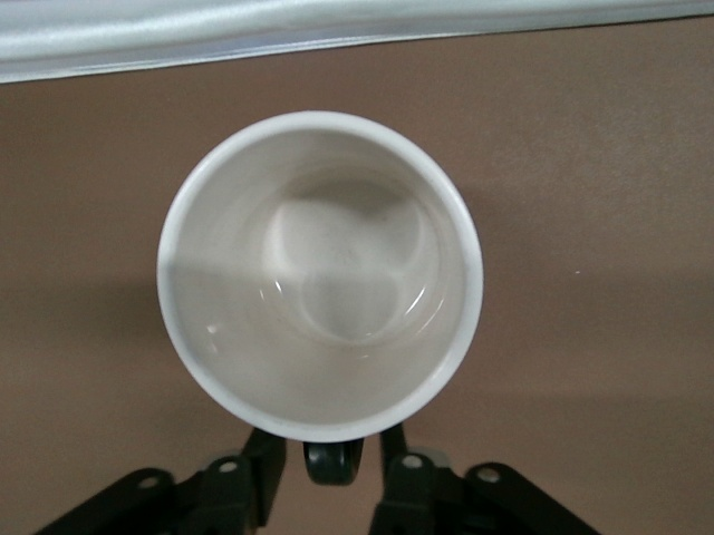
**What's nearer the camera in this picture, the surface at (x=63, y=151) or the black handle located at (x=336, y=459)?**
The black handle located at (x=336, y=459)

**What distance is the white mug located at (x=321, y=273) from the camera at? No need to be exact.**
About 20 cm

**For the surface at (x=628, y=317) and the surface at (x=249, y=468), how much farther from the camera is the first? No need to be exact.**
About 8 cm

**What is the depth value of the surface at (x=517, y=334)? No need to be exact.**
About 20 cm

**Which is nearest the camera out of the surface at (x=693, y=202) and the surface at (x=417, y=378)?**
The surface at (x=417, y=378)

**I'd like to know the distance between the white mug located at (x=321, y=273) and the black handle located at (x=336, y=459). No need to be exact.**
About 9 cm

